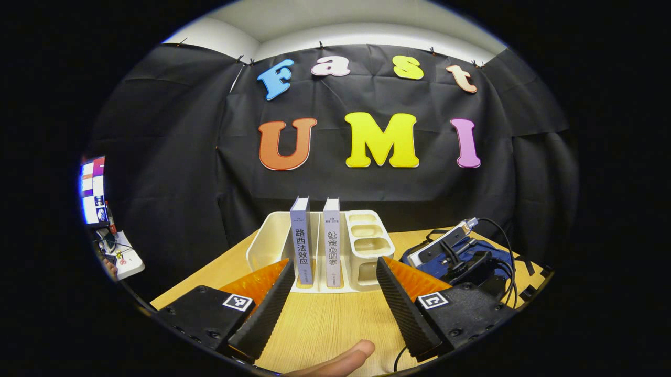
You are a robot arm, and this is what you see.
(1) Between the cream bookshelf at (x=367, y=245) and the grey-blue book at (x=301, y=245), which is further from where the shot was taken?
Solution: the cream bookshelf
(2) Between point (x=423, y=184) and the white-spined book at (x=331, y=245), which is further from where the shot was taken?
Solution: point (x=423, y=184)
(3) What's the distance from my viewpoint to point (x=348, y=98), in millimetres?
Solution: About 702 millimetres from the camera.
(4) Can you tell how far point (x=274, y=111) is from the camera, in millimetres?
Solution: Approximately 722 millimetres.
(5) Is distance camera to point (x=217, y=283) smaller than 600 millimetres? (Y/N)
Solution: Y.
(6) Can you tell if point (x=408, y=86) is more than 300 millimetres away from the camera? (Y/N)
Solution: Y.
